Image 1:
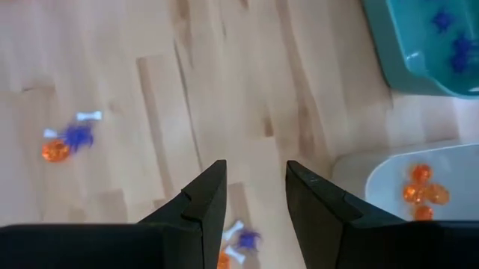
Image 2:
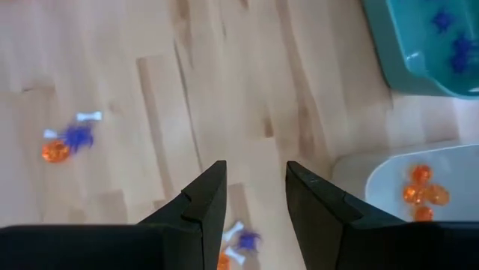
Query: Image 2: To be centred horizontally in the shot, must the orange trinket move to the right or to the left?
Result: right
